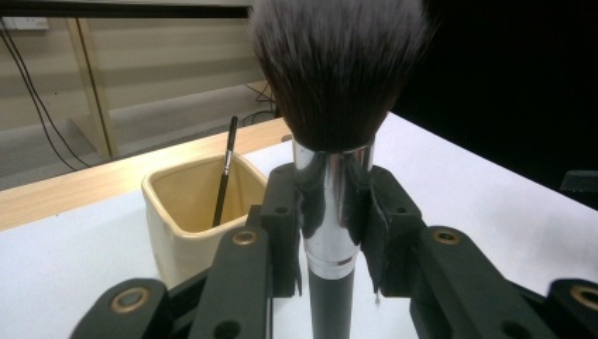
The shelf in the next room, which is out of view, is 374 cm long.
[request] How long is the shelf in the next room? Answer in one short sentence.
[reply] The shelf in the next room is 374 cm long.
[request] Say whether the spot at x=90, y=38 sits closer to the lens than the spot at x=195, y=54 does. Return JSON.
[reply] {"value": true}
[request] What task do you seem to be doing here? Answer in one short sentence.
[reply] I seem to be moving a large makeup brush, perhaps to put it in the cream container.
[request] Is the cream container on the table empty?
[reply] No, there is a thin dark stick-like item standing in it.
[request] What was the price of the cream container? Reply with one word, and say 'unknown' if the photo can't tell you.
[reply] Unknown
